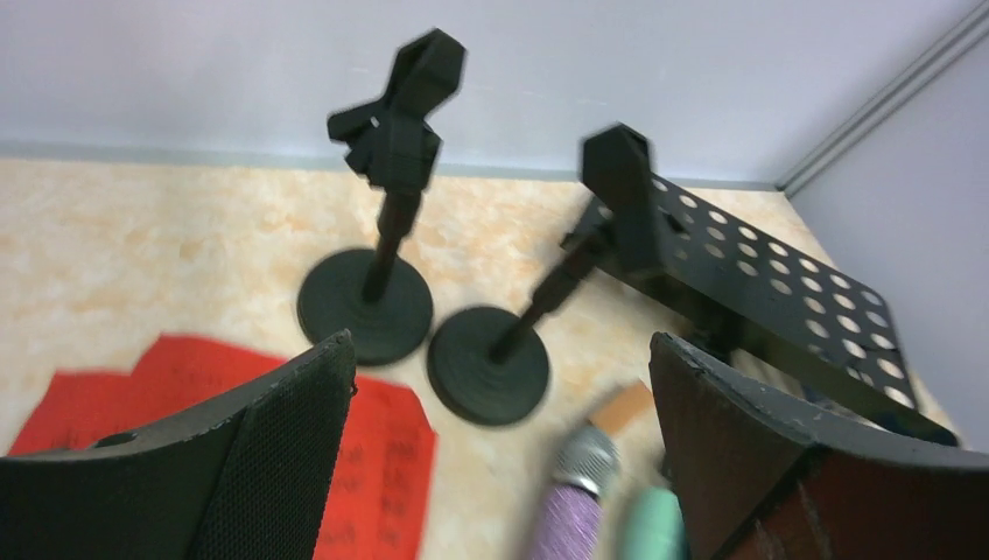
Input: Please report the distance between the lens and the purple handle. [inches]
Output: 13.7 inches
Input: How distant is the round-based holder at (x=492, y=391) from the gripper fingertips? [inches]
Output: 10.4 inches
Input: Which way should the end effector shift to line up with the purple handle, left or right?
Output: Right
